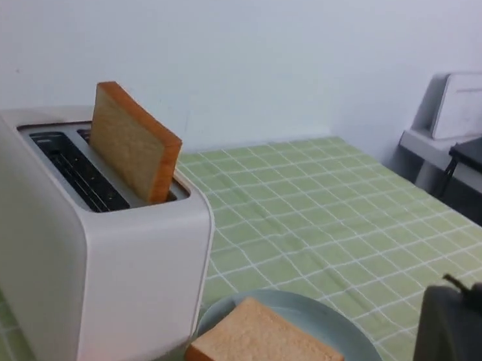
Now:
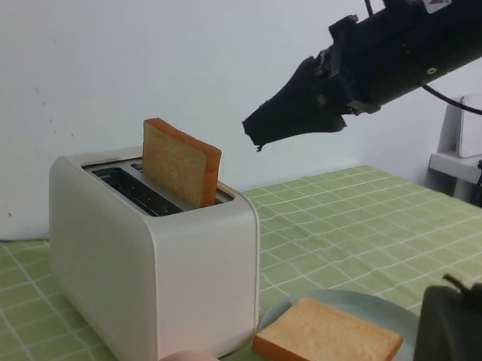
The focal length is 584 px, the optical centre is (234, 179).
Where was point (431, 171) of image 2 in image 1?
[400, 148]
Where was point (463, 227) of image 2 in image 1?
[424, 224]
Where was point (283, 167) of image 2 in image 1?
[250, 131]
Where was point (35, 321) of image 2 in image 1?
out of view
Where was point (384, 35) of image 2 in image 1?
moved
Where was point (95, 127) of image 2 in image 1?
[48, 65]
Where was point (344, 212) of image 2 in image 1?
[306, 191]
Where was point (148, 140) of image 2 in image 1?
[100, 107]
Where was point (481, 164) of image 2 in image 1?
[453, 151]
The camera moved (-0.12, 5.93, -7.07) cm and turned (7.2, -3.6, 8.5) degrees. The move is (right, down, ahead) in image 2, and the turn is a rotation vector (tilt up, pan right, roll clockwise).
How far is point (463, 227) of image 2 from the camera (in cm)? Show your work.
Same point in image 1: (424, 224)
Lens distortion: small
Without the rotation = (424, 224) rotated by (-7.2, 3.6, -8.5) degrees = (479, 268)
Shift in y = 268 - 227 = 41 px
Pixels from centre = 268 - 179 = 89 px
Depth = (focal length * move down - pixels from centre * move ahead) / shift = (584 * 5.93 - 89 * (-7.07)) / 41 = (3463.12 - (-629.23)) / 41 = 4092.35 / 41 = 99.8 cm
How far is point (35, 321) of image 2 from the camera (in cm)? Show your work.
Same point in image 1: out of view, so can't triangulate
Estimated depth ≈ 63.3 cm
